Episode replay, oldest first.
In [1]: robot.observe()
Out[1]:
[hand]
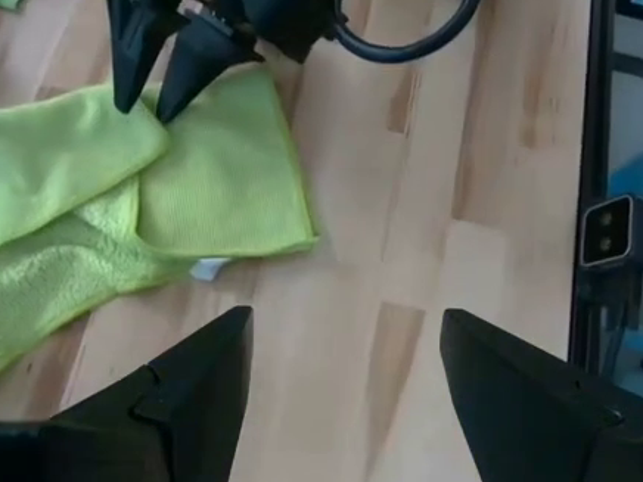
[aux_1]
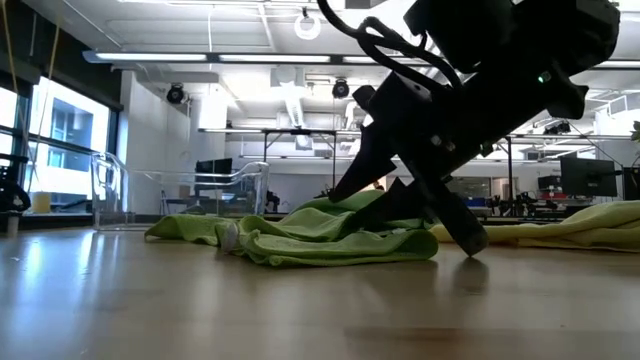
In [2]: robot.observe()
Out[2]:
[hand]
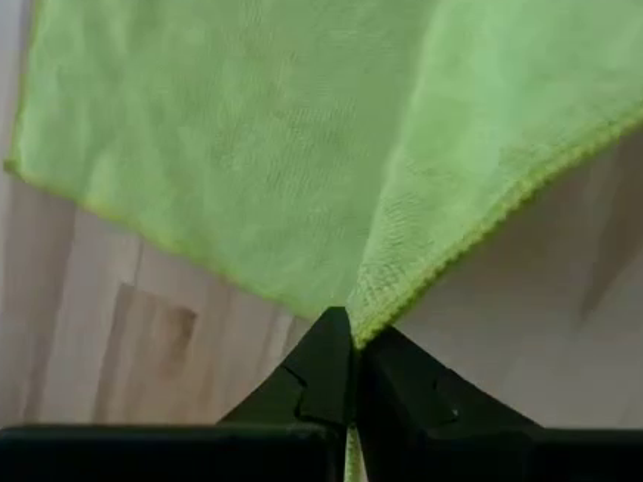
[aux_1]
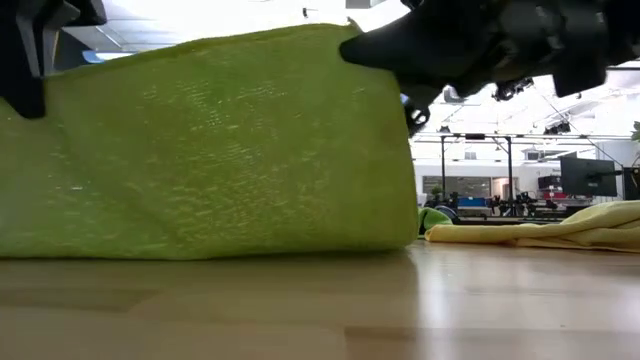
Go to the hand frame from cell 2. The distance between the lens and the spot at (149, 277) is 21.9 cm.
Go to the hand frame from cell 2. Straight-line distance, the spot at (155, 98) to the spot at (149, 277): 8.1 cm.
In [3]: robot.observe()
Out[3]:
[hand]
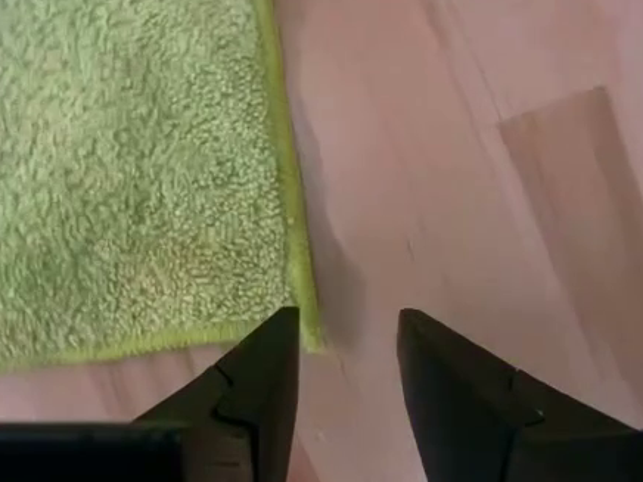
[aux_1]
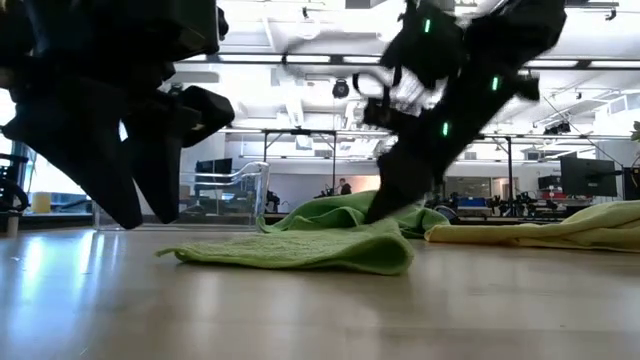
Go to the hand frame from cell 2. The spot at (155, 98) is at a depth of 20.8 cm.
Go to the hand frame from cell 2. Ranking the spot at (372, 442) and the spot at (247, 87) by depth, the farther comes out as the spot at (247, 87).
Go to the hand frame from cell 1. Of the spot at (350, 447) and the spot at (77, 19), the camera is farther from the spot at (77, 19).
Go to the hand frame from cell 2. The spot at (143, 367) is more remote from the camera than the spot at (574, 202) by 5.3 cm.
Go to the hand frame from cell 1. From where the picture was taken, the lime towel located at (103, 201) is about 31.3 cm away.
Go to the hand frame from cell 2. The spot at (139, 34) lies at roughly 20.7 cm from the camera.
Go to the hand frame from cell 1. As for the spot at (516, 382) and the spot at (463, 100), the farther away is the spot at (463, 100).
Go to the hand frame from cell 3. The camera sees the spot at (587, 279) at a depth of 12.4 cm.
